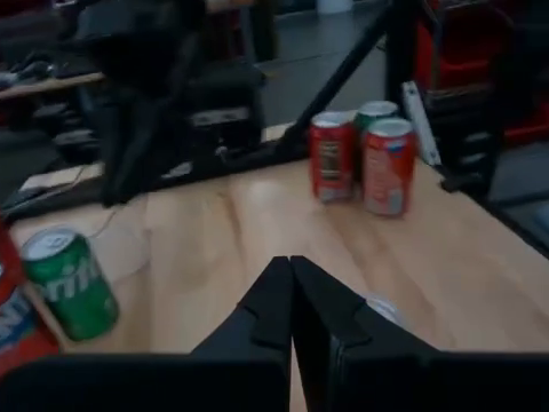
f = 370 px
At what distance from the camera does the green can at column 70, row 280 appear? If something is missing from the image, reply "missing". around 35 cm
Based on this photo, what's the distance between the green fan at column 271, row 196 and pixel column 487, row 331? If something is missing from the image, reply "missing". missing
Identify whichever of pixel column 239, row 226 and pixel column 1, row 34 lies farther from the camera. pixel column 1, row 34
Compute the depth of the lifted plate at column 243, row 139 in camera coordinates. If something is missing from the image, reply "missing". missing
